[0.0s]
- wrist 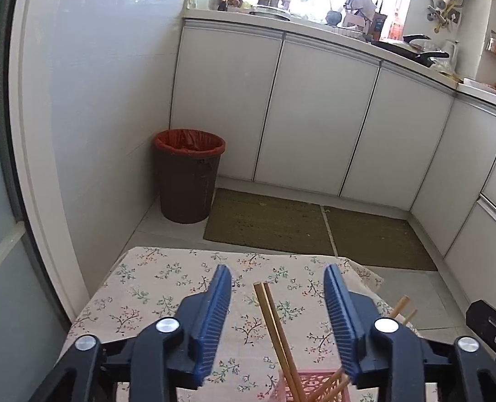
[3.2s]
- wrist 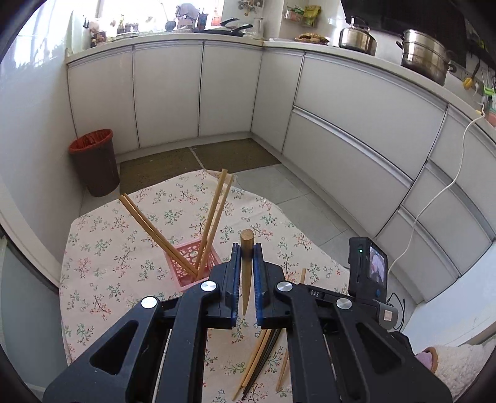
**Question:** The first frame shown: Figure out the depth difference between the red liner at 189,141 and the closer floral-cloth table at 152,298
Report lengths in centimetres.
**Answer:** 66 centimetres.

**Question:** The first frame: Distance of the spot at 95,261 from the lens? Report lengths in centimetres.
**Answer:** 69 centimetres.

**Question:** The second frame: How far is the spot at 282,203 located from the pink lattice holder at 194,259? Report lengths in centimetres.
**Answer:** 71 centimetres.

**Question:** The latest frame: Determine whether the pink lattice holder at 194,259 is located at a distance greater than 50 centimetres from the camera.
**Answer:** No.

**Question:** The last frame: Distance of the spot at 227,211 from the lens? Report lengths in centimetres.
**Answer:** 50 centimetres.

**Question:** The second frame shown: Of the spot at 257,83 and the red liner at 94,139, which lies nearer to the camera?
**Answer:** The red liner at 94,139.

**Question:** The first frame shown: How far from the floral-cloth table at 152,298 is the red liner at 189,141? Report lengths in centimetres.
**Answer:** 78 centimetres.

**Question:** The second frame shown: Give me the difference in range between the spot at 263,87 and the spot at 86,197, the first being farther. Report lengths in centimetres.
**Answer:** 31 centimetres.

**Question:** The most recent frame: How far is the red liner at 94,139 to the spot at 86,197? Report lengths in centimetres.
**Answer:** 32 centimetres.

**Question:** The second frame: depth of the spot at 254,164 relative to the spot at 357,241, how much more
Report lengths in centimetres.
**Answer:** 98 centimetres.

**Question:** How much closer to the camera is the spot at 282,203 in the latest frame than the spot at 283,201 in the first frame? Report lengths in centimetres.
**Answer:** 35 centimetres.

